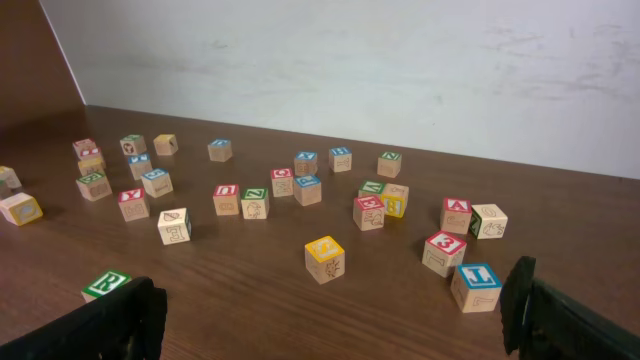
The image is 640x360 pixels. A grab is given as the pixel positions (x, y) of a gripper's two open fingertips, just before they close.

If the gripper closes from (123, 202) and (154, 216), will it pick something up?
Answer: Yes

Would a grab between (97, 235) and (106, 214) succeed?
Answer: No

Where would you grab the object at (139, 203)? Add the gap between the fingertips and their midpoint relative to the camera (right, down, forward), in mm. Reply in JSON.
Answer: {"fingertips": [[110, 220], [153, 197]], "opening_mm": 63, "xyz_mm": [-253, 41, 444]}

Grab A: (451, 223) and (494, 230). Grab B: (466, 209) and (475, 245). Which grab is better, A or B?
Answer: B

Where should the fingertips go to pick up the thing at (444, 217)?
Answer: [[439, 211], [463, 233]]

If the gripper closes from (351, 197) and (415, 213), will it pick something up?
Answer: Yes

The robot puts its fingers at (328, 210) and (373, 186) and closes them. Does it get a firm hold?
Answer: No

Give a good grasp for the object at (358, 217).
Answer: [[347, 208], [414, 215]]

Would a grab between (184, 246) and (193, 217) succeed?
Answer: Yes

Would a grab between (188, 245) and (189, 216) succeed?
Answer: Yes

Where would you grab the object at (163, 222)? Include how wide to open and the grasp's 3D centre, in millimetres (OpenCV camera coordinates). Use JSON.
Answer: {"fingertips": [[154, 236], [200, 228]], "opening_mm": 53, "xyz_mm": [-170, 65, 395]}

